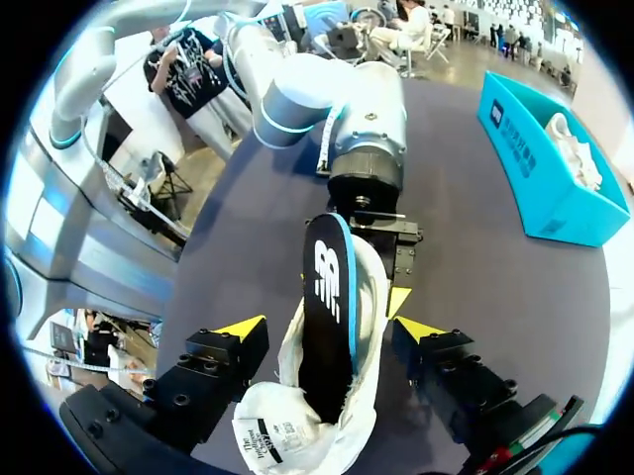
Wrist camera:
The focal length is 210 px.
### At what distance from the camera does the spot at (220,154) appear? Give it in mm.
Roughly 1376mm

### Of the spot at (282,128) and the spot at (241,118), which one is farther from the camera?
The spot at (241,118)

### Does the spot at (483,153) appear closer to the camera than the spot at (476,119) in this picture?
Yep

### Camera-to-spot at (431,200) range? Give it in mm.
Roughly 295mm

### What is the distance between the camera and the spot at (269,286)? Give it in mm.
Roughly 289mm

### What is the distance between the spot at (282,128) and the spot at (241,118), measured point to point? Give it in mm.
Roughly 1413mm

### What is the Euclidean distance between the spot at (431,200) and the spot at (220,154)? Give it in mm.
Roughly 1621mm

